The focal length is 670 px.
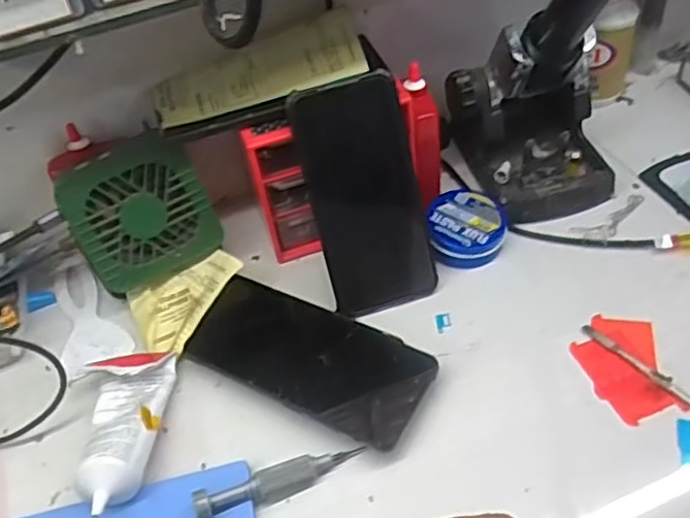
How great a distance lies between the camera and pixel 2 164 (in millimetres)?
505

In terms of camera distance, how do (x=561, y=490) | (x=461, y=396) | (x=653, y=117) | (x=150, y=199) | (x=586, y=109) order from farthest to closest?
(x=653, y=117)
(x=586, y=109)
(x=150, y=199)
(x=461, y=396)
(x=561, y=490)

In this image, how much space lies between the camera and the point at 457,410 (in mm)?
432

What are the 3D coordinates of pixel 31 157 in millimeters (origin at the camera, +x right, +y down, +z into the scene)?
(-236, -76, 505)

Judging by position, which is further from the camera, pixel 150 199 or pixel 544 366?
pixel 150 199

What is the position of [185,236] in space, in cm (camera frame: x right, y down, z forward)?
(-12.2, -1.7, 51.0)

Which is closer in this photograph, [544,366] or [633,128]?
[544,366]

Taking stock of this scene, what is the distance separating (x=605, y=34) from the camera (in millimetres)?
599

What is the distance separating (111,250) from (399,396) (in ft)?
0.78

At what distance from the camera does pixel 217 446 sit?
436 millimetres

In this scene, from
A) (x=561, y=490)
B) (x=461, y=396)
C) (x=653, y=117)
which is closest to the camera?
(x=561, y=490)

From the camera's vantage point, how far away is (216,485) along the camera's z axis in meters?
0.40

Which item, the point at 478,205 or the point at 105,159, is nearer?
the point at 105,159

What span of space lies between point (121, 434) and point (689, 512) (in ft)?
1.10

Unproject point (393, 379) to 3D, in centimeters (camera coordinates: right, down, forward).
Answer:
(3.2, 7.8, 43.4)

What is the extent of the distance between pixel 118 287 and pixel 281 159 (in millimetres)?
155

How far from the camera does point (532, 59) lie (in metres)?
0.48

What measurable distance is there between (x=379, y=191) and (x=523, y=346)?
0.484 ft

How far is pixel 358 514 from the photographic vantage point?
0.39m

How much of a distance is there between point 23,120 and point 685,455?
502 millimetres

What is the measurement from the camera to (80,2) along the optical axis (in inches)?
13.62

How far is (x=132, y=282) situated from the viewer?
0.51m

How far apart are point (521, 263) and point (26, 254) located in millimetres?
379
